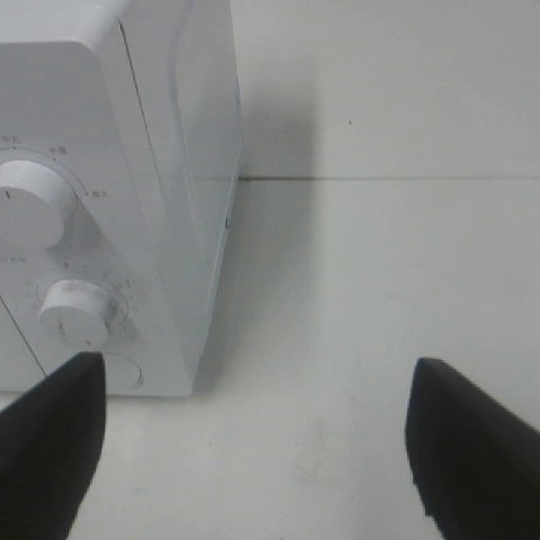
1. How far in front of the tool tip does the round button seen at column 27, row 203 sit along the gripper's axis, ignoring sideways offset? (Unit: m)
0.124 m along the approach axis.
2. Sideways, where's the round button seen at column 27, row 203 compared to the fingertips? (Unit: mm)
93 mm left or so.
